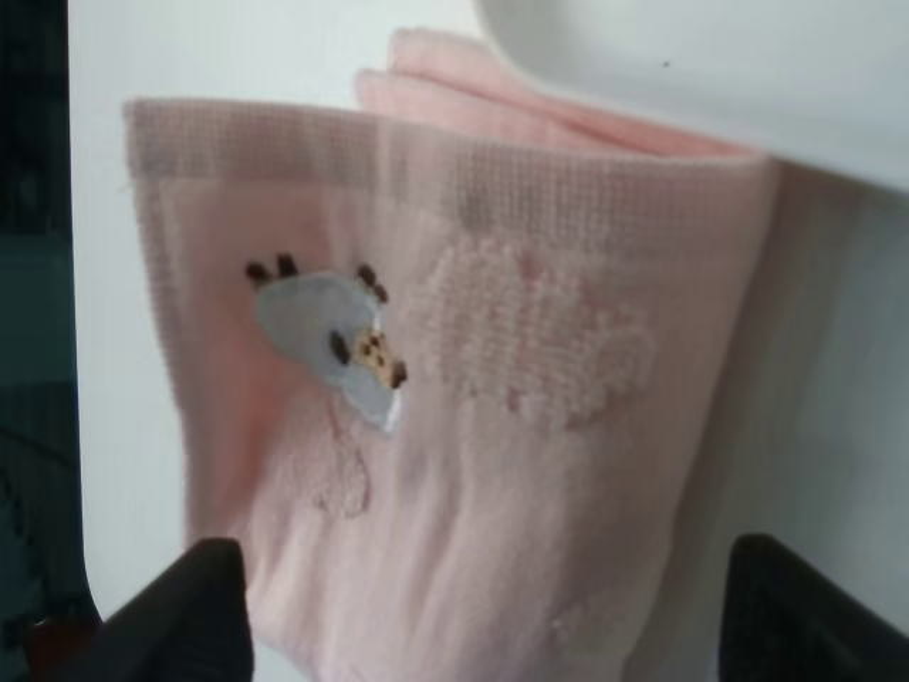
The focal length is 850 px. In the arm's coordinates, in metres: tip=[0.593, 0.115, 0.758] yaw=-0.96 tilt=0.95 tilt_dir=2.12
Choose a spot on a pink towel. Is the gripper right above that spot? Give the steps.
Pink towel: pixel (469, 526)
Spot straight below the gripper: (598, 519)
Error right in the image ≈ -0.022 m
Error up in the image ≈ -0.009 m
Image right, in the arm's axes = (cos(yaw), sin(yaw)) = (cos(-0.96), sin(-0.96)) = (0.574, -0.819)
Image up, in the arm's axes = (-sin(yaw), cos(yaw)) = (0.819, 0.574)
Move = error right × image right + error up × image up = -0.022 × (0.574, -0.819) + (-0.009) × (0.819, 0.574) = (-0.020, 0.013) m
New position = tip + move = (0.593, 0.115) + (-0.020, 0.013) = (0.573, 0.128) m
Length of the move = √((-0.020)² + 0.013²) = 0.024 m
Lined up (within 0.02 m)? 0.024 ≥ 0.02, so no
